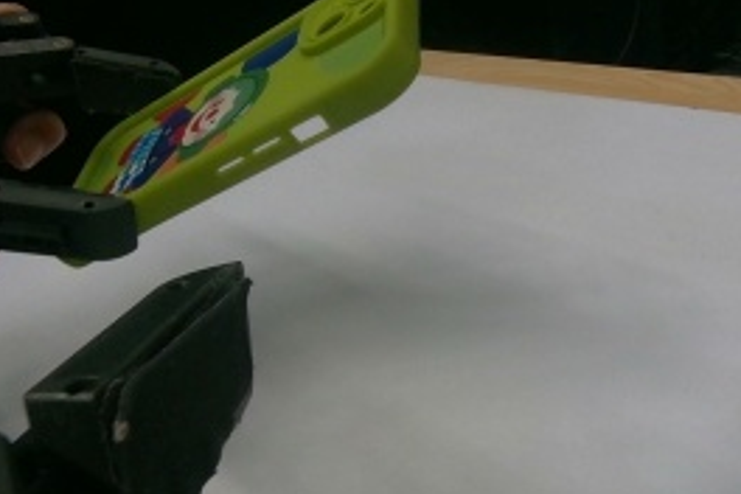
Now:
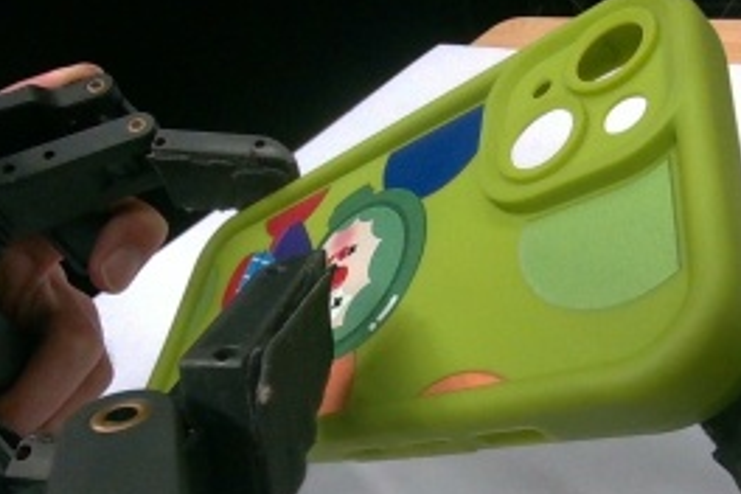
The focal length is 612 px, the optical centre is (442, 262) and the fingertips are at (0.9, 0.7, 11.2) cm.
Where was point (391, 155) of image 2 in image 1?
[248, 59]
